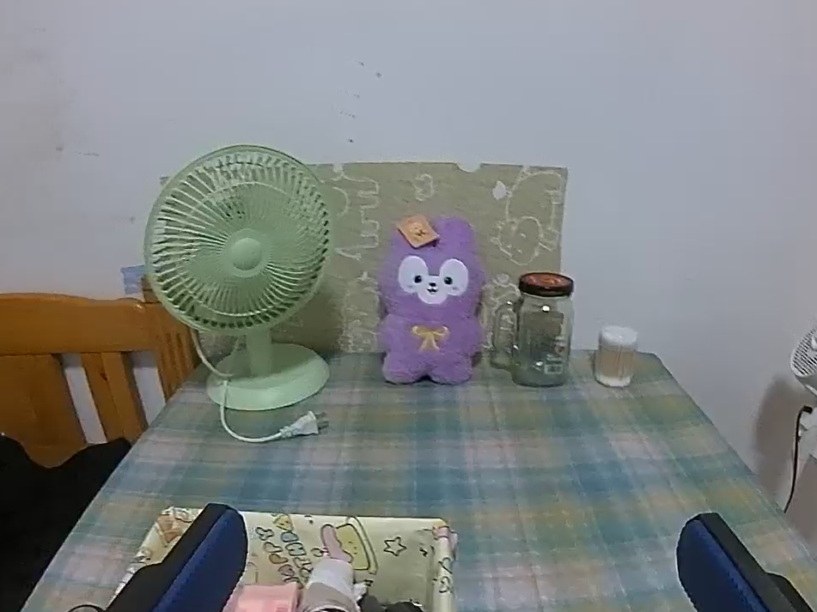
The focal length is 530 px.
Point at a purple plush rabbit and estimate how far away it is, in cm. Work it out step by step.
Location: (429, 309)
Opposite edges: (432, 221), (432, 381)
Apparent size = 381 - 221 = 160 px
True size ≈ 21.4 cm
Depth = focal length × true size / apparent size = 530 × 21.4 / 160 = 70.9 cm
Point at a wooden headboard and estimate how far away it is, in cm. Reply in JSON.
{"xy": [15, 360], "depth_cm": 72.2}
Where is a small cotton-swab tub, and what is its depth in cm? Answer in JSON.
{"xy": [617, 356], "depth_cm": 69.1}
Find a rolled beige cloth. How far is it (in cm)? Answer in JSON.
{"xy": [329, 605], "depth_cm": 24.5}
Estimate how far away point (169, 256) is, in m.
0.489
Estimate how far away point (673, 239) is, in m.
0.752
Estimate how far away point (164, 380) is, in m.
0.748
